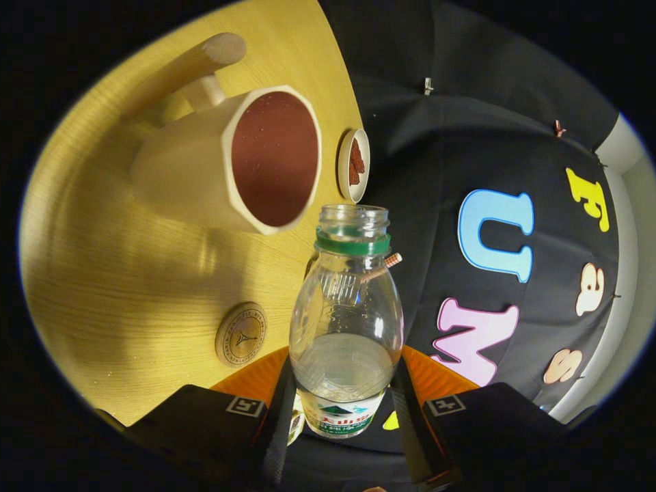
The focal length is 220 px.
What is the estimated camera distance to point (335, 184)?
1.534ft

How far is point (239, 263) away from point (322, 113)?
12.95 inches

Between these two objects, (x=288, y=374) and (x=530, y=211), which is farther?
(x=530, y=211)

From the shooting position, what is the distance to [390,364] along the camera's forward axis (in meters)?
0.095

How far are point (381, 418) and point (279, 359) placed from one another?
2.454 ft

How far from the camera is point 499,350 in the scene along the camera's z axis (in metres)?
0.471

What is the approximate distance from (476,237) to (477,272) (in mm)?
123

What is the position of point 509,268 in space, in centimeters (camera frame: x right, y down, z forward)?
(55.8, 7.3, 52.3)

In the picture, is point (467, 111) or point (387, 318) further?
point (467, 111)

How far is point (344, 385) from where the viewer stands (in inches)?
3.60

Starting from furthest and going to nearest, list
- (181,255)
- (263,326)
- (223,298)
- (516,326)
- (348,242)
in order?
(516,326)
(263,326)
(223,298)
(181,255)
(348,242)

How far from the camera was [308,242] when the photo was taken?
15.71 inches

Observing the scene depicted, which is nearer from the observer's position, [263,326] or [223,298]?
[223,298]

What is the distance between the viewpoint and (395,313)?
0.324 feet

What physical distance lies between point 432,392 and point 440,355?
24.05 inches

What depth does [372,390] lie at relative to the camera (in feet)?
0.301

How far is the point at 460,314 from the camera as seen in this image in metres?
0.539

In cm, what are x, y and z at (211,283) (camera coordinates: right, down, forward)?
(-11.9, 4.2, 20.3)

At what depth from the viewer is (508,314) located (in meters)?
0.492

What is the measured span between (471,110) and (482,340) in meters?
1.035

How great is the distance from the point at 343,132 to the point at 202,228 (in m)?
0.418

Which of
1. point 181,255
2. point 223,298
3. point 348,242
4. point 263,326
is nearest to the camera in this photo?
point 348,242

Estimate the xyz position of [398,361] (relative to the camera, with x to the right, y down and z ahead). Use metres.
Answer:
(0.037, 0.071, 0.102)
